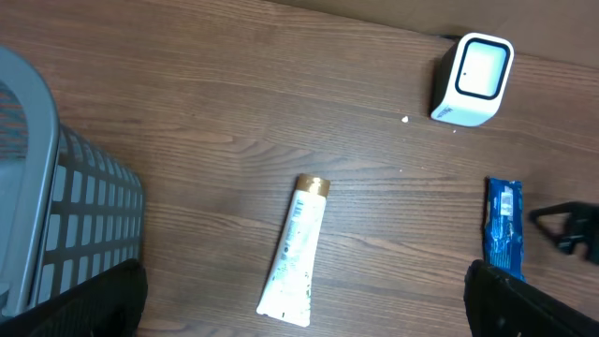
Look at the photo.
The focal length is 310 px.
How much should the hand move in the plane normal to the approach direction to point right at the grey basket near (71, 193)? 18.3 cm left, 5.1 cm down
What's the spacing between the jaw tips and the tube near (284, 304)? roughly 37.4 cm
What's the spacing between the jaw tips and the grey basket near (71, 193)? roughly 23.4 cm
